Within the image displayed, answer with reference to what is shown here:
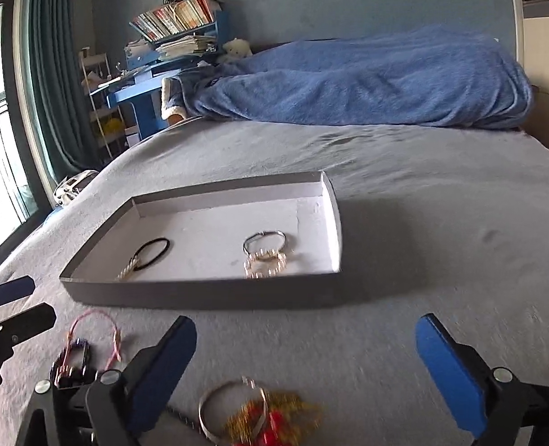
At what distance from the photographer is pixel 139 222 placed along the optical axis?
38.7 cm

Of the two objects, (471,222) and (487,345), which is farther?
(471,222)

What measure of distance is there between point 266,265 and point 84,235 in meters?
0.342

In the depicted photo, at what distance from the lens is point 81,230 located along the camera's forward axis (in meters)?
0.405

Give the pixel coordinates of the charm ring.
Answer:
(262, 421)

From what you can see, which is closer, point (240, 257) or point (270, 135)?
point (240, 257)

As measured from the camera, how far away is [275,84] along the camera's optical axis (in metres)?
0.934

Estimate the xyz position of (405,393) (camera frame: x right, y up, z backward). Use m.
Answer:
(0.078, -0.103, -0.131)

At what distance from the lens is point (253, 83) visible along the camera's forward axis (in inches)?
37.56

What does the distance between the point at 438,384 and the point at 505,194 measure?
39.3 centimetres

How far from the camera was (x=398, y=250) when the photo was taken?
0.250 meters

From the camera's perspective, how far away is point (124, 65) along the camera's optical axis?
1.702 m

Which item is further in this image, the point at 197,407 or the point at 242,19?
the point at 242,19

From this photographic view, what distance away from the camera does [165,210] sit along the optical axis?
1.281 feet

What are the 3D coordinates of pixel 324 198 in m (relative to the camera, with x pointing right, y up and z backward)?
(0.060, 0.029, -0.330)

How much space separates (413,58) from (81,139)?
85.63 inches

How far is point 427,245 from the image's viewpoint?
249 mm

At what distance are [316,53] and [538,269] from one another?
1.120 metres
